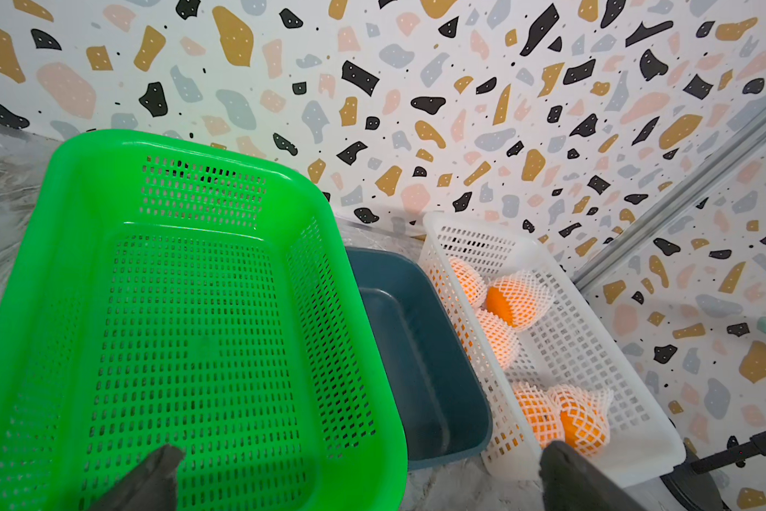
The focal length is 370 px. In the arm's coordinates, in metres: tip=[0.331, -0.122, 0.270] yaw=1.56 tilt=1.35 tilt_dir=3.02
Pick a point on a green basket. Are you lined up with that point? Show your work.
Green basket: at (182, 327)
Going straight down, the gripper lands: below the image
Error right in the image ≈ -0.073 m
Error up in the image ≈ 0.190 m
Image right, in the arm's axes = (cos(yaw), sin(yaw)) = (cos(1.56), sin(1.56)) = (0.011, 1.000)
Image up, in the arm's axes = (-sin(yaw), cos(yaw)) = (-1.000, 0.011)
Move = error right × image right + error up × image up = -0.073 × (0.011, 1.000) + 0.190 × (-1.000, 0.011) = (-0.191, -0.071) m
Goal = tip + move = (0.331, -0.122) + (-0.191, -0.071) = (0.140, -0.193) m
Length of the move = √((-0.191)² + (-0.071)²) = 0.204 m
Lined up (within 0.02 m)? 0.204 ≥ 0.02, so no
